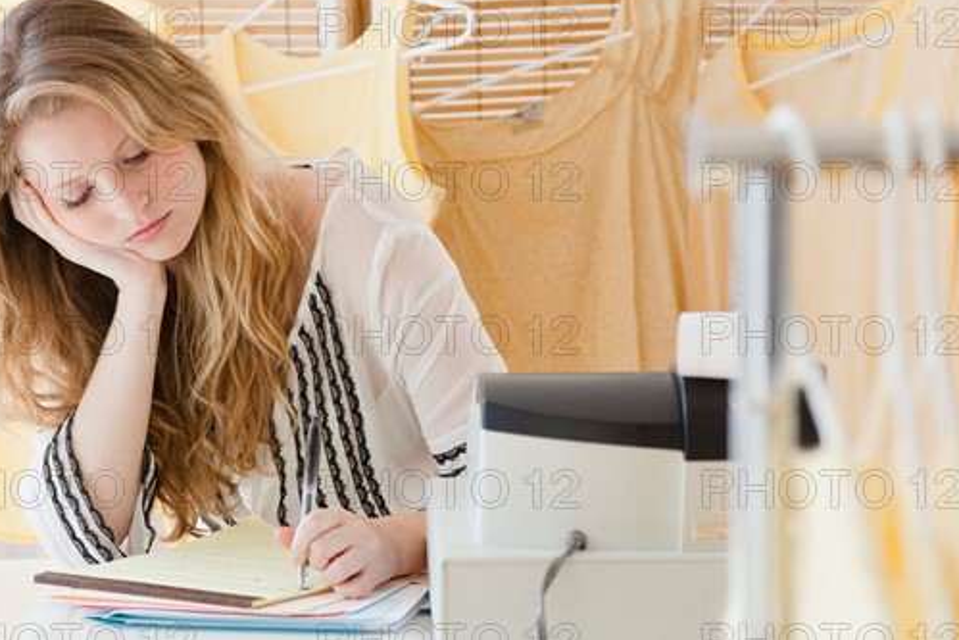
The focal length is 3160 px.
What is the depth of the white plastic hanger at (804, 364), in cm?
172.6
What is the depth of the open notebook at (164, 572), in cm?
285.3
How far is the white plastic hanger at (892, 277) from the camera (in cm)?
167.3
